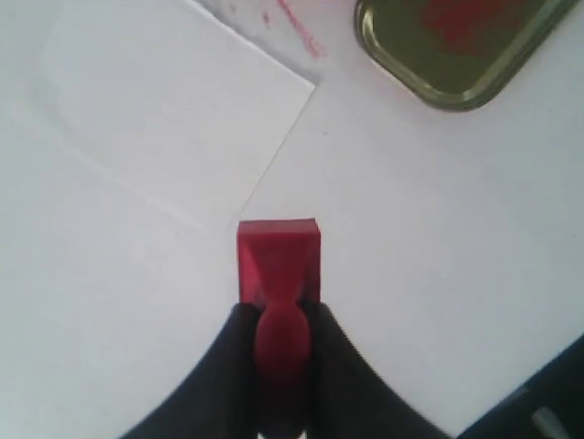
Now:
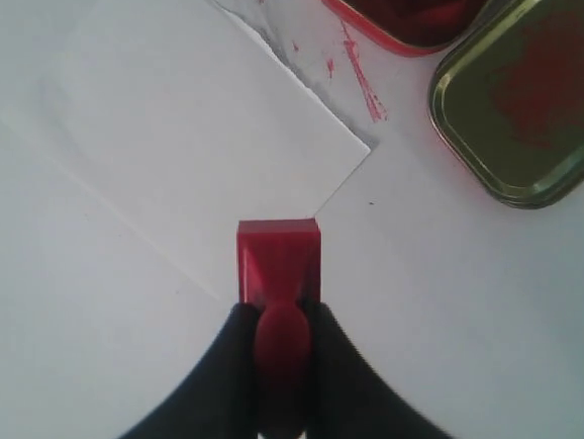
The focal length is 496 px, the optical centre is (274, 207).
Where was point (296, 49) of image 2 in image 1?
[233, 8]
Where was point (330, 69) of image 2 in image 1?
[267, 20]
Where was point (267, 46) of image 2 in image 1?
[208, 12]
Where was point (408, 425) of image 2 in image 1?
on the gripper
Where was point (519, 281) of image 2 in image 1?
[472, 180]
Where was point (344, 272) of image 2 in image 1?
[310, 199]
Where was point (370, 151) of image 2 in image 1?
[314, 87]
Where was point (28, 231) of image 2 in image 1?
[47, 206]
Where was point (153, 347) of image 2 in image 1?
[162, 287]
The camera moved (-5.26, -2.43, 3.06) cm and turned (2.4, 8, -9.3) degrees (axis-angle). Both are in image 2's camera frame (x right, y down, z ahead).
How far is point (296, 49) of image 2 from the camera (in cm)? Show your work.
Match in image 1: (233, 8)
Lens distortion: small
Without the rotation = (233, 8) rotated by (-2.4, -8, 9.3) degrees = (195, 19)
Shift in x = 195 - 296 = -101 px
Pixels from centre = 195 - 274 = -79 px
Depth = (focal length * move right - pixels from centre * move ahead) / shift = (496 * (-5.26) - (-79) * 3.06) / (-101) = (-2608.96 - (-241.74)) / (-101) = -2367.22 / (-101) = 23.4 cm
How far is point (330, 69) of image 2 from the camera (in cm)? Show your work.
Match in image 1: (267, 20)
Lens distortion: small
Without the rotation = (267, 20) rotated by (-2.4, -8, 9.3) degrees = (227, 38)
Shift in x = 227 - 330 = -103 px
Pixels from centre = 227 - 274 = -47 px
Depth = (focal length * move right - pixels from centre * move ahead) / shift = (496 * (-5.26) - (-47) * 3.06) / (-103) = (-2608.96 - (-143.82)) / (-103) = -2465.14 / (-103) = 23.9 cm
